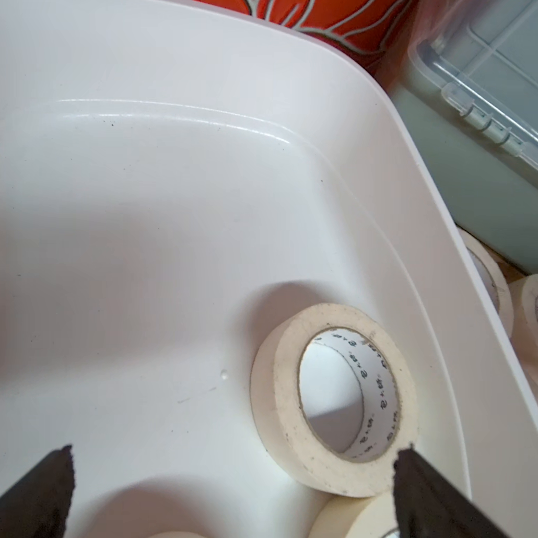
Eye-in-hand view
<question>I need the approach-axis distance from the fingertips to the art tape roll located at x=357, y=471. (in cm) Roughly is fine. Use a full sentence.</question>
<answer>Along the gripper's pointing direction, the art tape roll located at x=357, y=471 lies ahead of the fingertips by 8 centimetres.</answer>
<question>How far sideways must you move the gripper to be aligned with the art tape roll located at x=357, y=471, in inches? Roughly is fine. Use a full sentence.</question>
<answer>Seen from the wrist camera, the art tape roll located at x=357, y=471 is offset from the fingertips by 3 inches to the right.</answer>
